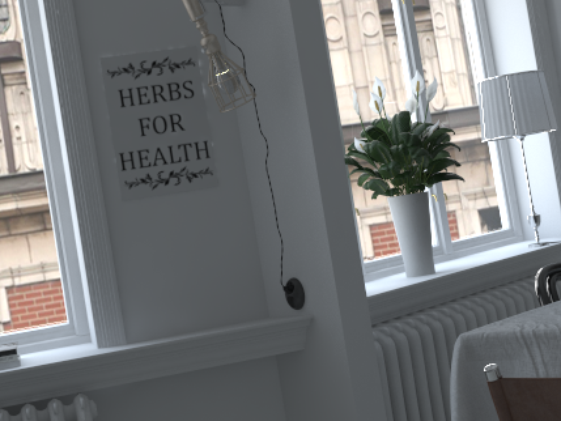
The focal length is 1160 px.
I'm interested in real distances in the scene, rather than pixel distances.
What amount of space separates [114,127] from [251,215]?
1.71ft

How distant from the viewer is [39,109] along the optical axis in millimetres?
3940

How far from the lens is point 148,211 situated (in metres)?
3.68

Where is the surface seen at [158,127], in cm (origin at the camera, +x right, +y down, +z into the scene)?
(-39, -27, 370)

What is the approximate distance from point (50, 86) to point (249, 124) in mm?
730

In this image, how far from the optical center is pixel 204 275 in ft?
12.2

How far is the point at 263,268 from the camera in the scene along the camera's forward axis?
3749mm

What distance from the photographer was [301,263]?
3.62 meters

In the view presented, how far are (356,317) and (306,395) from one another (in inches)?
12.3

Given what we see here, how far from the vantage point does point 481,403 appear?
2479mm

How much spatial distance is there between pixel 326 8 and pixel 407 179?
822 millimetres

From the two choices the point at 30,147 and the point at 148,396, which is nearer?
the point at 148,396

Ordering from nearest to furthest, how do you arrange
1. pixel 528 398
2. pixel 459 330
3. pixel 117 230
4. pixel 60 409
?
pixel 528 398 → pixel 60 409 → pixel 117 230 → pixel 459 330

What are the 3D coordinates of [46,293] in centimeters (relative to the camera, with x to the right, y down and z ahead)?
(-79, 28, 394)

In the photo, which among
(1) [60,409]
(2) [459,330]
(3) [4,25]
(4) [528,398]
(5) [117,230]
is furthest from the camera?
(2) [459,330]

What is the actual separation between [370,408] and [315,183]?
0.71 meters

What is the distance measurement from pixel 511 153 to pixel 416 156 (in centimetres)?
155

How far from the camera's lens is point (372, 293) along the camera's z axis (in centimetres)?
403

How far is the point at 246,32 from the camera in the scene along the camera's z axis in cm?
368

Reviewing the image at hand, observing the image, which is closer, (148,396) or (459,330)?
(148,396)

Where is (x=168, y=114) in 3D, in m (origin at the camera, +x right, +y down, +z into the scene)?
(-0.36, -0.31, 3.70)

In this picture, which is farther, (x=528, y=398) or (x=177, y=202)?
(x=177, y=202)

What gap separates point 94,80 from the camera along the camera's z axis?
3.66 m
